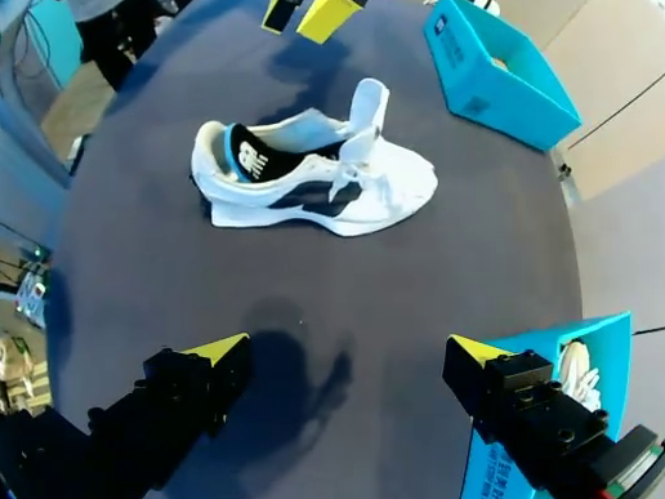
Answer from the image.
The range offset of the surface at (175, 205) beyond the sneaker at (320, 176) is 2.3 inches.
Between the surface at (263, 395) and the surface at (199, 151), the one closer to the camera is the surface at (199, 151).
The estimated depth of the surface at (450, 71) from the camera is 16.6 inches.
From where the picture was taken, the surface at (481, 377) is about 3.1 inches away.
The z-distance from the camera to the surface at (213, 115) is 13.5 inches.
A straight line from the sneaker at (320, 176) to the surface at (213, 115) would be 9.3 inches long.
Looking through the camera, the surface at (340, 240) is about 13.0 inches away.
